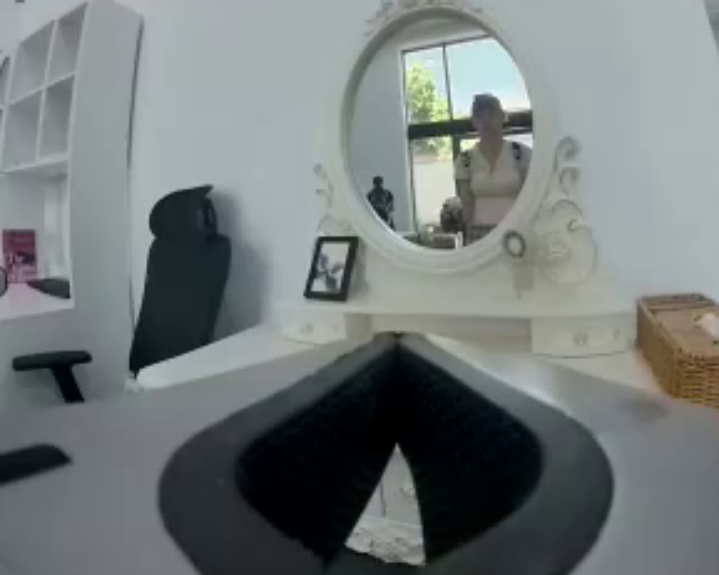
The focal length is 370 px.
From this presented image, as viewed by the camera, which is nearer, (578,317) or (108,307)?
(578,317)

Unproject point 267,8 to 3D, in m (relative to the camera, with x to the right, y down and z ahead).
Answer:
(-0.313, -0.831, 0.932)

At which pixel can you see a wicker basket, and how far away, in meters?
(712, 367), 0.346 meters

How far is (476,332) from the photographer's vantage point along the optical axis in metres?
0.791

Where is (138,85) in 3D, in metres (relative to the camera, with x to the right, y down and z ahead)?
(-0.911, -0.731, 1.243)

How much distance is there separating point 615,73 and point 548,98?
0.556 feet

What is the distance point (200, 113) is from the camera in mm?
1114

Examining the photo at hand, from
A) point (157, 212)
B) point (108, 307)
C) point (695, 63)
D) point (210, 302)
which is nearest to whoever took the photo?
point (695, 63)

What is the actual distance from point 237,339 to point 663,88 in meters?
1.120

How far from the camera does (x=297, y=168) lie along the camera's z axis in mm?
987

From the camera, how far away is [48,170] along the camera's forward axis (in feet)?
4.328

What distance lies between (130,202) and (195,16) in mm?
748

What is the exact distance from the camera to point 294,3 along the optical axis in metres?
0.888

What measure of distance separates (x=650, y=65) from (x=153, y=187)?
1.559m

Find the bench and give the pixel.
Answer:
[269, 354]

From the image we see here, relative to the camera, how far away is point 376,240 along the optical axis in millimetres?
877

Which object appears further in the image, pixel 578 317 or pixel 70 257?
pixel 70 257

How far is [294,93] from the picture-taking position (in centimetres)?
94.4

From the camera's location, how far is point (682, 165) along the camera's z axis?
58.7 centimetres
